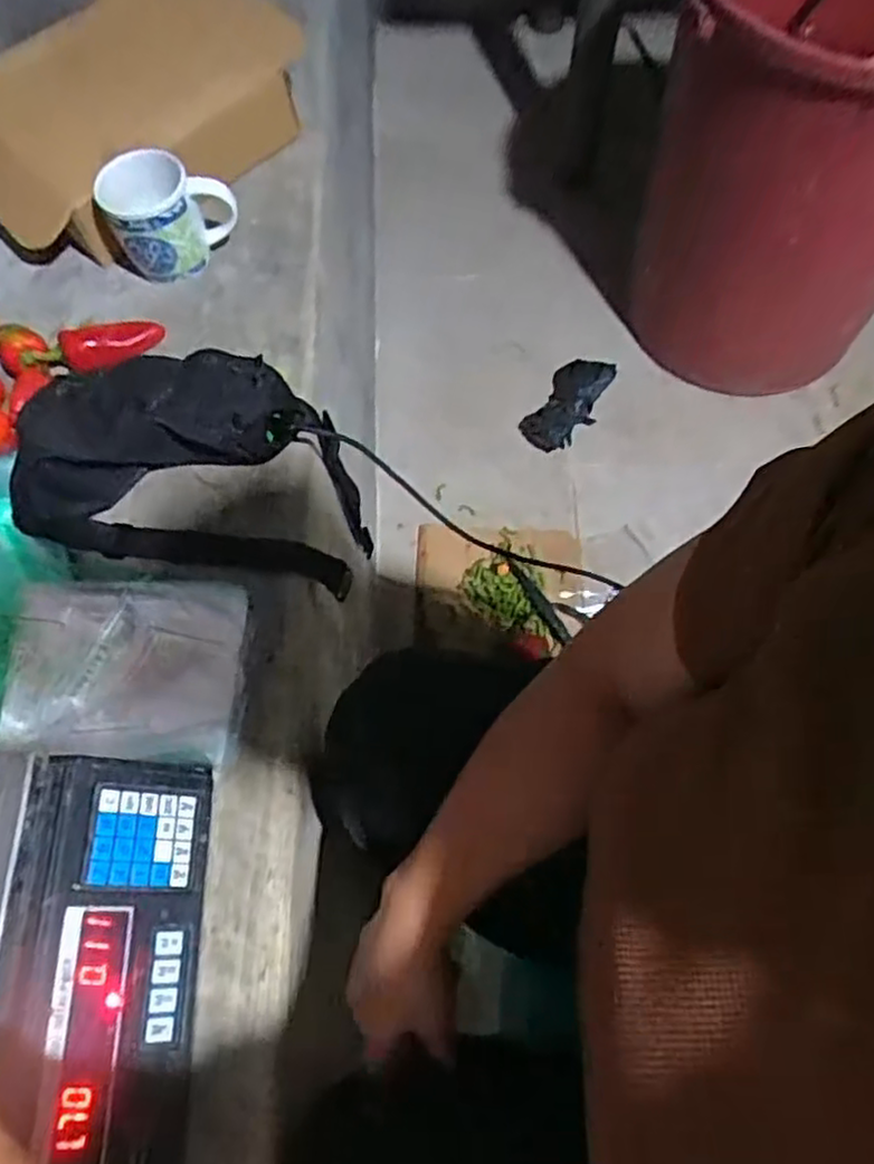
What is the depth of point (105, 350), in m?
0.695
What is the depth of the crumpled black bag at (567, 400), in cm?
117.8
